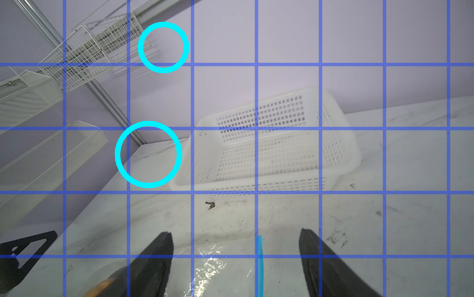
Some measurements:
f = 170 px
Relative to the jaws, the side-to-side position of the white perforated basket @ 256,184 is 3.9 cm to the right.
